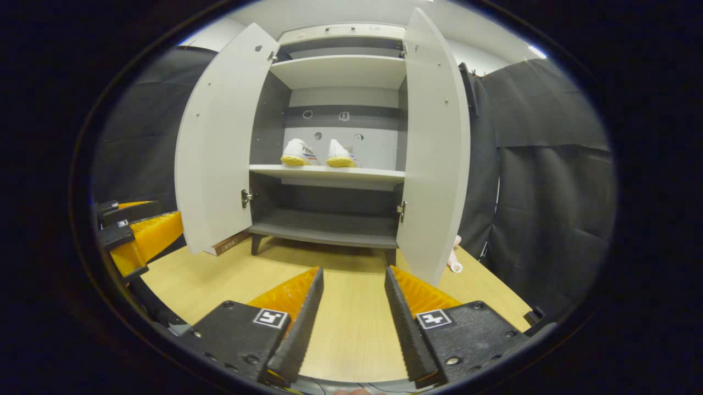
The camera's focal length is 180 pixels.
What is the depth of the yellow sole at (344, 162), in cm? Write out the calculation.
Real size: about 6.5 cm
Edge pixels: (326, 162), (355, 162)
Apparent size = 355 - 326 = 29 px
Depth = focal length * real size / apparent size = 180 * 6.5 / 29 = 40.3 cm
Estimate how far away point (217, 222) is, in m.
0.31
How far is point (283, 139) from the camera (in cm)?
59.0
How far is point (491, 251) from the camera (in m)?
0.76
